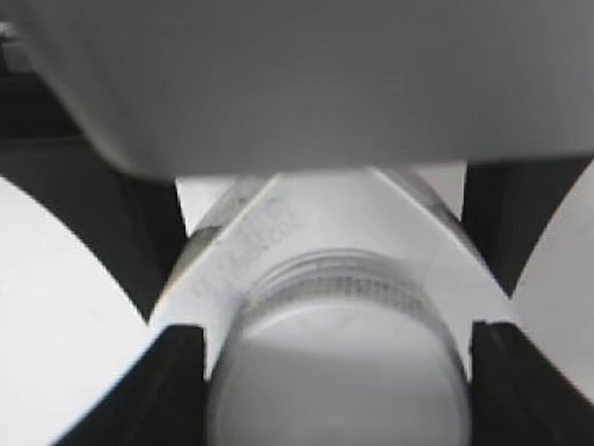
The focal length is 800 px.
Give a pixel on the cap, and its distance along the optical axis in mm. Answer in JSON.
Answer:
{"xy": [337, 422], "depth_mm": 113}

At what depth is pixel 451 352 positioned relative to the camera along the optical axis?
0.111 metres

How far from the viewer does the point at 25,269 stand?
0.241 metres

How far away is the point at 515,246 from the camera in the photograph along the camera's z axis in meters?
0.161

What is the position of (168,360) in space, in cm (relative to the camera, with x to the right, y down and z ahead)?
(-1.7, 1.8, 10.5)

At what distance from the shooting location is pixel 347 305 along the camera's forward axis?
11.1cm

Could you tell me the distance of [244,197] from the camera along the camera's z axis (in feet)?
0.486

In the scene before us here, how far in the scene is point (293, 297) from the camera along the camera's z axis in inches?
4.53

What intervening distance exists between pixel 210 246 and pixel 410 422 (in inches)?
1.93

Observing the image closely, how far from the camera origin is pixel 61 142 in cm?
13.1

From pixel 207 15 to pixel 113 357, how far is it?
208 millimetres

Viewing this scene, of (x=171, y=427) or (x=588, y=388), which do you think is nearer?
(x=171, y=427)

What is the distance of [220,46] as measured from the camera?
0.052m

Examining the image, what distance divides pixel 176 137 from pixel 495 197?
4.32 inches

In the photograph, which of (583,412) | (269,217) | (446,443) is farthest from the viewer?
(269,217)

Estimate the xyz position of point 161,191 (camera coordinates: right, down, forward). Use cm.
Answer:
(-2.6, -0.6, 15.9)

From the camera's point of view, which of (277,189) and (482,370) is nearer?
(482,370)

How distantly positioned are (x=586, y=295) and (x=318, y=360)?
0.152 metres
